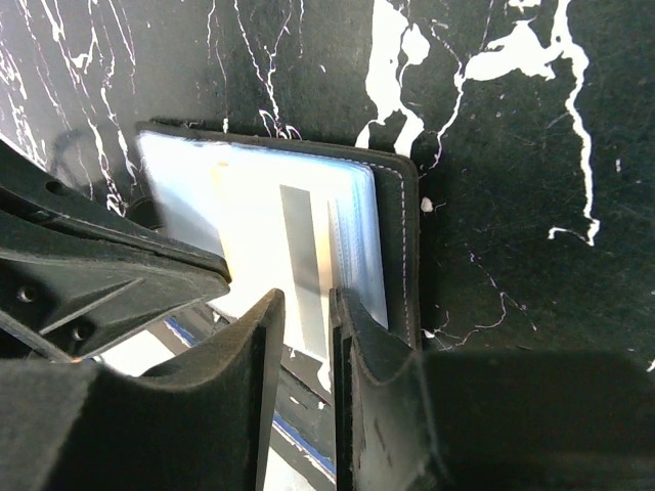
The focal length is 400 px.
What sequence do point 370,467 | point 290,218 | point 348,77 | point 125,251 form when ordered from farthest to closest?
point 125,251, point 290,218, point 348,77, point 370,467

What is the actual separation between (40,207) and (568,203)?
18.2 centimetres

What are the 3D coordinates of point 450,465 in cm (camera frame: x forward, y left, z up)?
(3.0, -0.9, -1.6)

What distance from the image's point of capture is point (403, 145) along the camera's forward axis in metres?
0.115

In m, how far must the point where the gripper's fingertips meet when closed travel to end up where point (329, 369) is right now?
0.070

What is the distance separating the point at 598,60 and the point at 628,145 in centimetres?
1.8

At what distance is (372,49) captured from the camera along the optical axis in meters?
0.107

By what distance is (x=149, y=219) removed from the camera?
0.243 meters

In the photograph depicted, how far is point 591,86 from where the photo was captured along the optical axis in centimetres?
8.1

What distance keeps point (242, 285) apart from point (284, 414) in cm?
14.0

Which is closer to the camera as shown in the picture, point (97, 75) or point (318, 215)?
point (318, 215)

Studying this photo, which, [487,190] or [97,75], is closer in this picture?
[487,190]

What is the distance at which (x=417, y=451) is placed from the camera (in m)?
0.039

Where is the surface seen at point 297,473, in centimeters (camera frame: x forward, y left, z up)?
(31.6, 2.4, -17.7)

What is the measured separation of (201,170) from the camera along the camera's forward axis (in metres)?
0.168

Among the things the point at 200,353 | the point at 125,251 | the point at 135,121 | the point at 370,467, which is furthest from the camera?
the point at 135,121

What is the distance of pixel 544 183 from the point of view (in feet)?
0.313

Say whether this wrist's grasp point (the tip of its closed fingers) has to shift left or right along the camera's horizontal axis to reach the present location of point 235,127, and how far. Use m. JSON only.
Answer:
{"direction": "left", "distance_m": 0.028}

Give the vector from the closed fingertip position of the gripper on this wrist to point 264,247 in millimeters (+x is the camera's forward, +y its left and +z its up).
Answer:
(10, 17, 18)

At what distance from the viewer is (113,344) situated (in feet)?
0.601

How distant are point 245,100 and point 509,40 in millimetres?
94

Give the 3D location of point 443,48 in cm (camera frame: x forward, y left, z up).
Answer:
(9.5, -2.7, 4.8)

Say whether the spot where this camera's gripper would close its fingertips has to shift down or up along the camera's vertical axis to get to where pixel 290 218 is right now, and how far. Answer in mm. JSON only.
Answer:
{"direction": "up", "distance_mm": 28}

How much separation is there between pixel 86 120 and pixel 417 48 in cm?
22.9

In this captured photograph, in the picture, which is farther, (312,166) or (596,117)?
(312,166)

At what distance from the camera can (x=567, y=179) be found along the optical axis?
9.2 centimetres

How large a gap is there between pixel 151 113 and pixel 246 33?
8.5 centimetres
